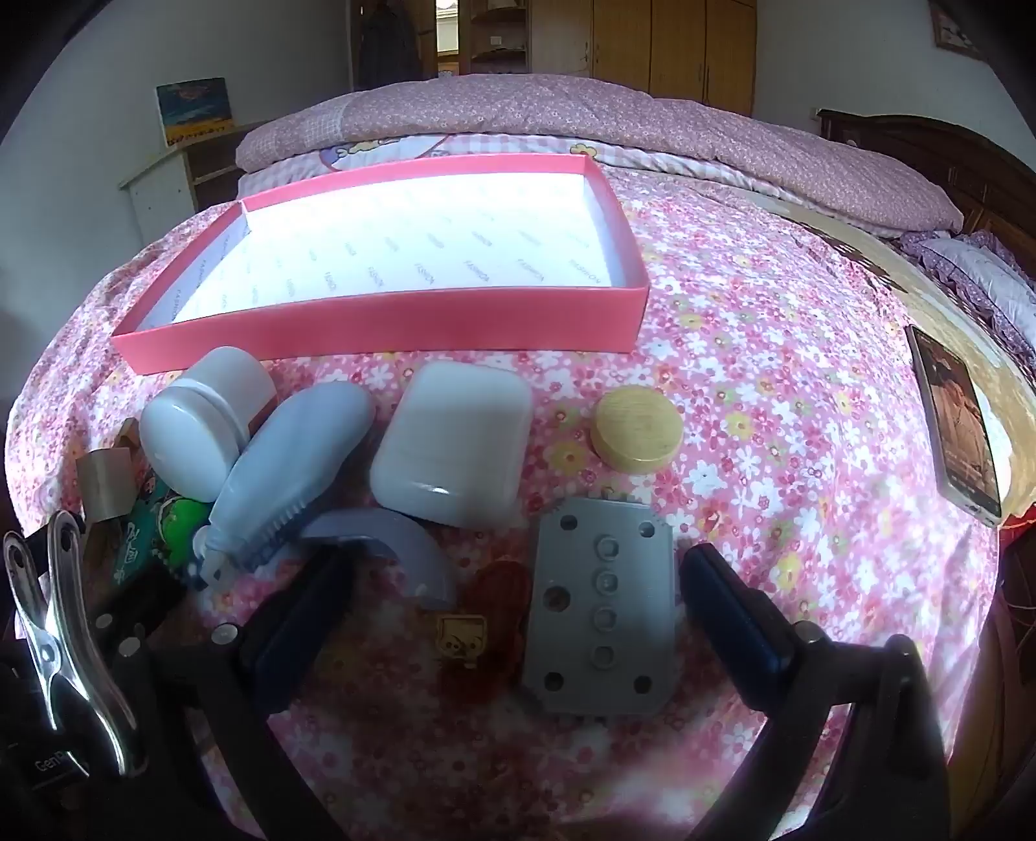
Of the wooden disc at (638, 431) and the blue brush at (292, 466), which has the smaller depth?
The blue brush is closest.
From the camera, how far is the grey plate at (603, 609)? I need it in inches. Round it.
Somewhere near 4 in.
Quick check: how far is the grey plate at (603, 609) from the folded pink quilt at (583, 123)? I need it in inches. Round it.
Approximately 31 in.
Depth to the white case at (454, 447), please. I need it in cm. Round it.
The depth is 11 cm.
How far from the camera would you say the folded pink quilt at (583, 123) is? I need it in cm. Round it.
It's 57 cm away.
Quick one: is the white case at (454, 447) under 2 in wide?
yes
